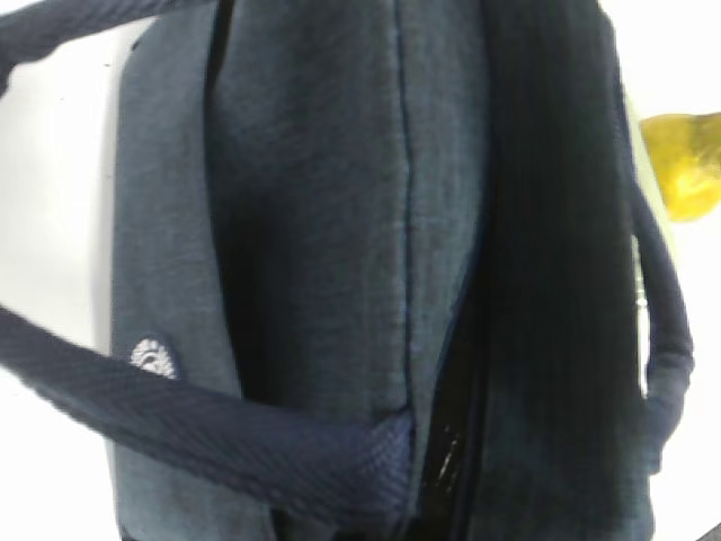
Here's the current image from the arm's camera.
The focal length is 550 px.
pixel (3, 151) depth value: 9 inches
